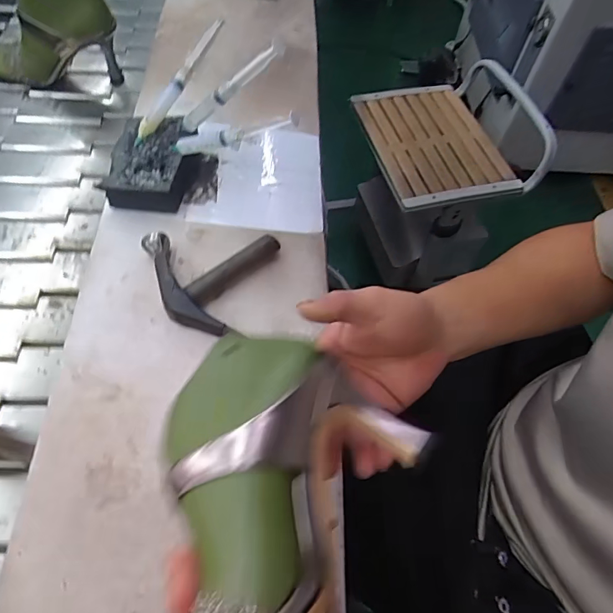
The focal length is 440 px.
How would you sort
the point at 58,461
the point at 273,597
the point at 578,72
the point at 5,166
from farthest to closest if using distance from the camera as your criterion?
the point at 578,72 > the point at 5,166 > the point at 58,461 > the point at 273,597

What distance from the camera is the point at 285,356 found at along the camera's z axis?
29.2cm

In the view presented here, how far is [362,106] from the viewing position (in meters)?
1.084

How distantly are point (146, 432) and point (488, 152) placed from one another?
951 millimetres

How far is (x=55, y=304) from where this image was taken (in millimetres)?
497

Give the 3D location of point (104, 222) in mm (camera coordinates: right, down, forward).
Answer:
(-225, -94, 493)

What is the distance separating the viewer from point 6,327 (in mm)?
483

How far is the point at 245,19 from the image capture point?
2.446 ft

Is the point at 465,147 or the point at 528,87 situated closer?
the point at 465,147

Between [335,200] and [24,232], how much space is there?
39.05 inches

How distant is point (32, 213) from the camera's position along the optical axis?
0.569m

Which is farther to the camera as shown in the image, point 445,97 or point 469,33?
point 469,33

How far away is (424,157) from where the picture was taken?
1.015 metres

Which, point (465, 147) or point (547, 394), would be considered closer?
point (547, 394)

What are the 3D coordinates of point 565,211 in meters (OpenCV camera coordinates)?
(0.936, -0.343, 1.599)

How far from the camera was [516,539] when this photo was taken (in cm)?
37.7

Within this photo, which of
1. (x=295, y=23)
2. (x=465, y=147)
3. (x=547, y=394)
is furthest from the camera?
(x=465, y=147)

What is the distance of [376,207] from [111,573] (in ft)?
3.757

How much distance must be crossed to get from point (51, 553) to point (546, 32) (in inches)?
62.20

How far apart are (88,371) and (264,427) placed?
239 mm

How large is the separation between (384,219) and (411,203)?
0.368 m

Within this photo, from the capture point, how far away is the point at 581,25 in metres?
1.176

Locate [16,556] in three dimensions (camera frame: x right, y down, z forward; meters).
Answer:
(-0.210, 0.181, 0.320)
